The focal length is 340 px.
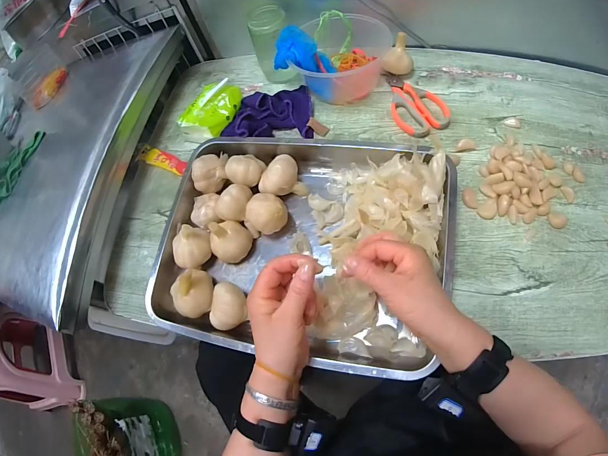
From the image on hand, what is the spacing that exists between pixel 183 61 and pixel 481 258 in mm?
725

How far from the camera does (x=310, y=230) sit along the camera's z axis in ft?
1.513

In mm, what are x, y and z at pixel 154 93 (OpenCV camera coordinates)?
(-292, -247, 569)

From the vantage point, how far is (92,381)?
3.273 feet

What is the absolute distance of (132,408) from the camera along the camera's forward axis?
0.801 metres

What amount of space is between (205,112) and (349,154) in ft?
0.834

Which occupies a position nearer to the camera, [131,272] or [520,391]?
[520,391]

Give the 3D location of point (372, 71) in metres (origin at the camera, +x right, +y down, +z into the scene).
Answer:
(0.105, -0.258, 0.515)

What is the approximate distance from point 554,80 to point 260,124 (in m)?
0.544

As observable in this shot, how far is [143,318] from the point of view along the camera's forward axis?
479 mm

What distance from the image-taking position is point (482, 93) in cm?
49.0

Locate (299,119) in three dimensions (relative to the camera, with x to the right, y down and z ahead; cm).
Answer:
(-1.0, -17.2, 52.6)

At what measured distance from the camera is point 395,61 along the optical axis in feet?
1.654

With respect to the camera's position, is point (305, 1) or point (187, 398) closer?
point (305, 1)

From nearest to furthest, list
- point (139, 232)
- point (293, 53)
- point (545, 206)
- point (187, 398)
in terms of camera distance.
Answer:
1. point (545, 206)
2. point (293, 53)
3. point (139, 232)
4. point (187, 398)

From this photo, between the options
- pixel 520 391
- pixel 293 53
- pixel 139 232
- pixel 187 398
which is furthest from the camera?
pixel 187 398

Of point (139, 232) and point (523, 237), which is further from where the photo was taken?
point (139, 232)

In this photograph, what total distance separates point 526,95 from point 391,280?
0.440m

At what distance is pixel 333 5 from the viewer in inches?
21.31

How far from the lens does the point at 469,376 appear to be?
0.278 metres

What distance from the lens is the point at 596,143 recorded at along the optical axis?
406 millimetres

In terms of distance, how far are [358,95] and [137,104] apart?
1.277 ft

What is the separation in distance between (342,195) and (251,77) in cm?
33.0
